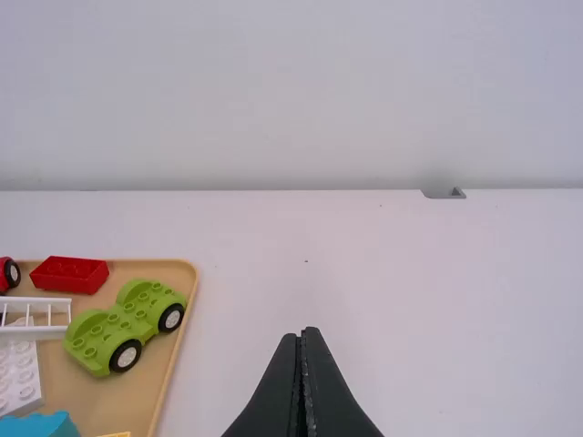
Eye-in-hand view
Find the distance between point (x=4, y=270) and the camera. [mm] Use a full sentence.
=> In this image, the depth of point (x=4, y=270) is roughly 363 millimetres.
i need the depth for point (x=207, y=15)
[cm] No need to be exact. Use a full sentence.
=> The camera sees point (x=207, y=15) at a depth of 46 centimetres.
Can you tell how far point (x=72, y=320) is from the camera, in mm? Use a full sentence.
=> The camera sees point (x=72, y=320) at a depth of 303 millimetres.
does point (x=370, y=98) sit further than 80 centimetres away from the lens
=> No
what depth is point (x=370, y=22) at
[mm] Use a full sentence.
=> The distance from the camera to point (x=370, y=22) is 469 millimetres.
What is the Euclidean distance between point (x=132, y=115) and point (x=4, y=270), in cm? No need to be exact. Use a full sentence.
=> The distance from point (x=132, y=115) to point (x=4, y=270) is 27 centimetres.
